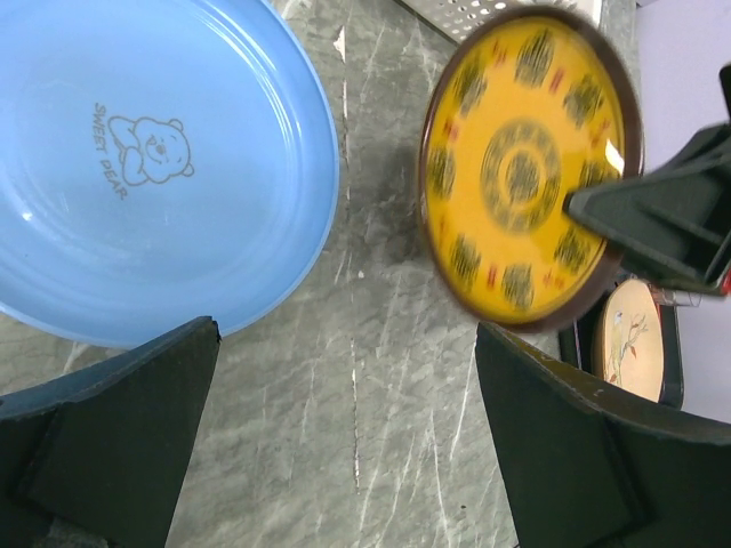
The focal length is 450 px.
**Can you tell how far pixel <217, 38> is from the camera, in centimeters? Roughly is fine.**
about 25 centimeters

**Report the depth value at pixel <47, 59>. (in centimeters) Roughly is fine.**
about 19 centimeters

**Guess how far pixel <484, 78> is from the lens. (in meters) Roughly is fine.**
about 0.19 meters

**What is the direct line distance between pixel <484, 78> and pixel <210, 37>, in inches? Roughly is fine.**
about 6 inches

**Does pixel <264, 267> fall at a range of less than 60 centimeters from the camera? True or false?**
true

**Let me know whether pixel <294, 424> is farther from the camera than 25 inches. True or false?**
false

